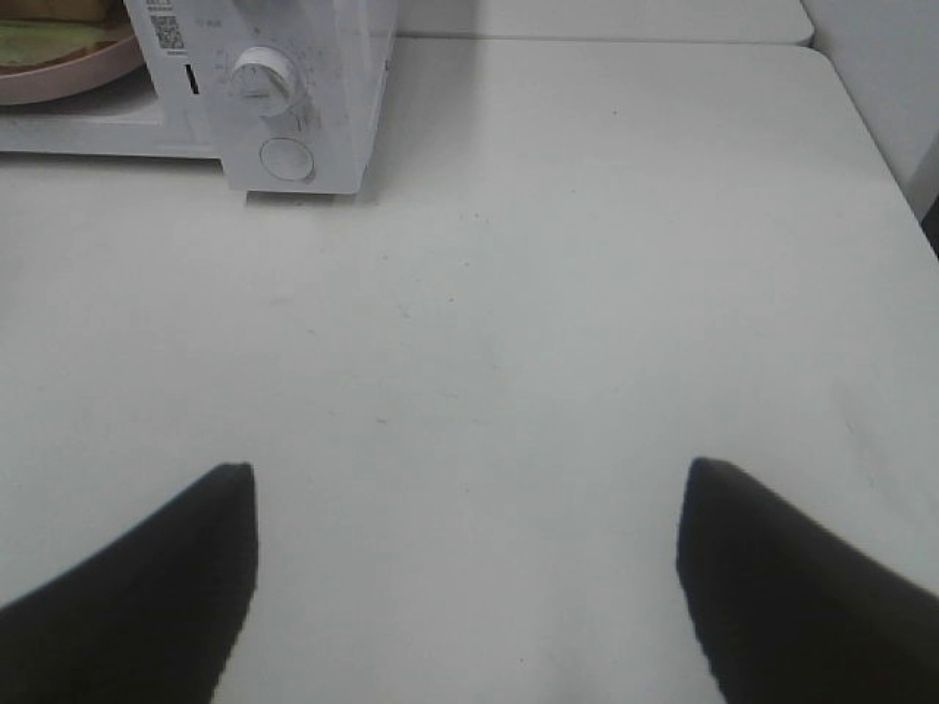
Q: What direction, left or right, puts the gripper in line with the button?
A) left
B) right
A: A)
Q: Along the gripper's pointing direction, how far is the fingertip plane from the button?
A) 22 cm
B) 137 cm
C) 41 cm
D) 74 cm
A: C)
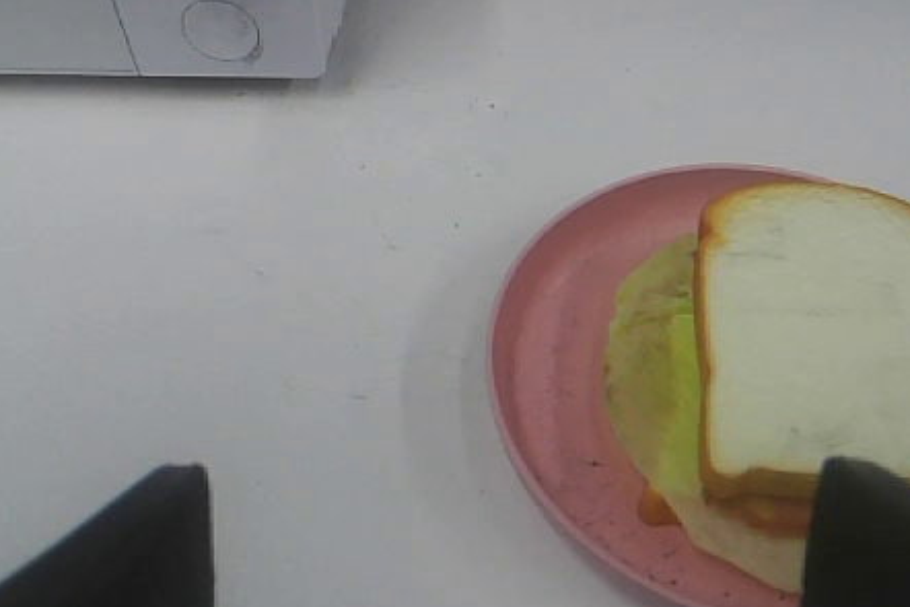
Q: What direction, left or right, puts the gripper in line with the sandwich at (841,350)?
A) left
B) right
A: B)
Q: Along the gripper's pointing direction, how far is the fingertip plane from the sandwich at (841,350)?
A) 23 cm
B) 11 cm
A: A)
